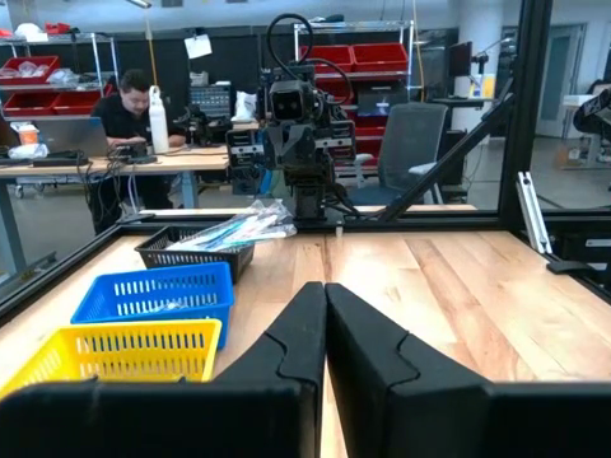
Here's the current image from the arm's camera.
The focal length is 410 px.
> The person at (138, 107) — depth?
About 2.25 m.
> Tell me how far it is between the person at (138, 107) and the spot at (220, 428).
approx 2.50 m
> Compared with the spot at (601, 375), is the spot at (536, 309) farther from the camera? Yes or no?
Yes.
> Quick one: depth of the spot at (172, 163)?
I'd estimate 2.05 m.
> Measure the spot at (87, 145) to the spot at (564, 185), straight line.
Estimated: 3.67 m.
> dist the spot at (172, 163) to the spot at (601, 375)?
Estimated: 1.97 m.
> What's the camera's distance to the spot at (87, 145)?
2.10 m.
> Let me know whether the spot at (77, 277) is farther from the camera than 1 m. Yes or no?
No.
